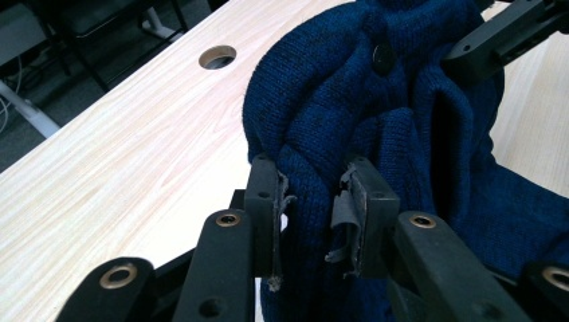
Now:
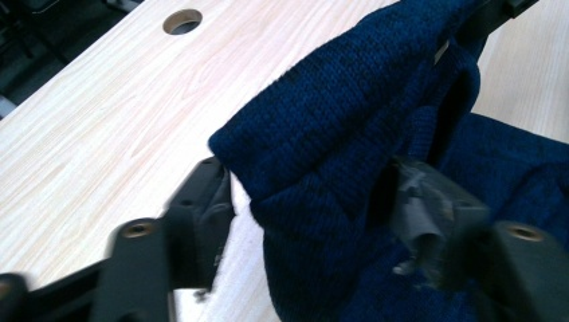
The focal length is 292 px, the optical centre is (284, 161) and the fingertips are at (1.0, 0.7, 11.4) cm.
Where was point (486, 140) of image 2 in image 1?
[512, 197]
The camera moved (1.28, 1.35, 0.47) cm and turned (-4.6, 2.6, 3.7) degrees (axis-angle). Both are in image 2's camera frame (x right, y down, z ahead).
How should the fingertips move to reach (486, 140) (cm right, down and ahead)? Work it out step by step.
In image 1: (512, 197)
Lens distortion: small, but there's too little parallax to triangulate reliably
Estimated depth ≈ 22.2 cm
Right of the camera = (x - centre x) × depth / focal length = (486 - 284) × 22.2 / 292 = 15.4 cm
Down from the camera = (y - centre y) × depth / focal length = (140 - 161) × 22.2 / 292 = -1.6 cm
From the fingertips = (right, down, depth) - fingertips = (15.4, -1.6, 22.2) - (1.0, 0.7, 11.4) = (14.4, -2.3, 10.8) cm
Would the fingertips close on that exact spot? no
